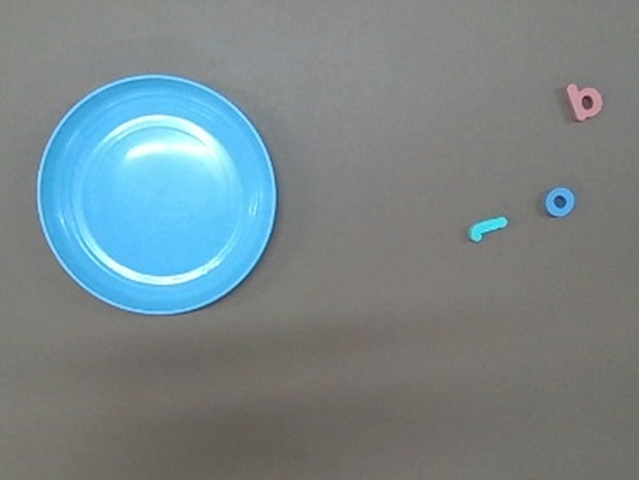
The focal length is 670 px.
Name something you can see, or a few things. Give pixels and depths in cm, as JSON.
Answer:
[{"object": "blue plate", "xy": [158, 197], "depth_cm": 56.5}]

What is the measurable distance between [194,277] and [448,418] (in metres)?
0.26

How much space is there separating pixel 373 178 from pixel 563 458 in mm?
310

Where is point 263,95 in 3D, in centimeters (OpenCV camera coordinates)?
(-4.8, -12.2, 57.1)

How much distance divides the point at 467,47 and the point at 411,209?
0.14 metres

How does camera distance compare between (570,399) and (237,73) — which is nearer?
(237,73)

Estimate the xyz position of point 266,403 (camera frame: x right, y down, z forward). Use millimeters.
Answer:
(-48, 146, 592)

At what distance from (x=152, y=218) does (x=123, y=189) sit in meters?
0.04

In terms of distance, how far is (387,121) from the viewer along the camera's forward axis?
581 millimetres

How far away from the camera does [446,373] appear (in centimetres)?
60.5

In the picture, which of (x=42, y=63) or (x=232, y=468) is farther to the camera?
(x=232, y=468)

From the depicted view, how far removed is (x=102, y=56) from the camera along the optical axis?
55.5 cm

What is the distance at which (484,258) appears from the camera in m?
0.60

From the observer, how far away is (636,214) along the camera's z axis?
608 millimetres

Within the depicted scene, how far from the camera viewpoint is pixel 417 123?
22.98 inches

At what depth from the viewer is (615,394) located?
620 mm

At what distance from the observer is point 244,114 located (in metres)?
0.54
